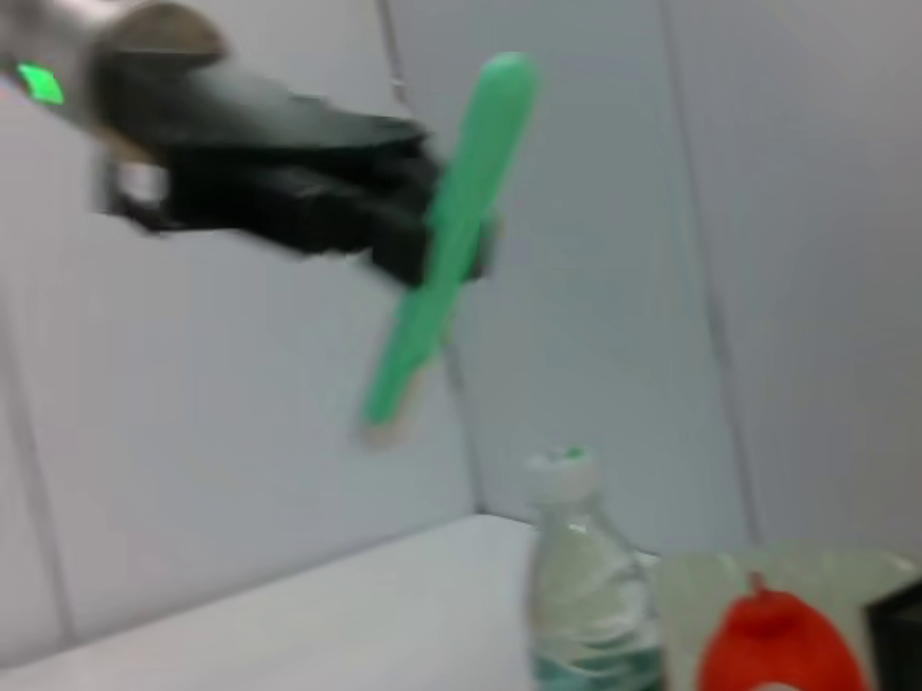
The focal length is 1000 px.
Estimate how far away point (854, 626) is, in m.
0.59
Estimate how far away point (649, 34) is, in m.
0.73
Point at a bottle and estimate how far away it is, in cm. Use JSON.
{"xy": [593, 623], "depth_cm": 42.3}
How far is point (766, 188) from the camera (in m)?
0.67
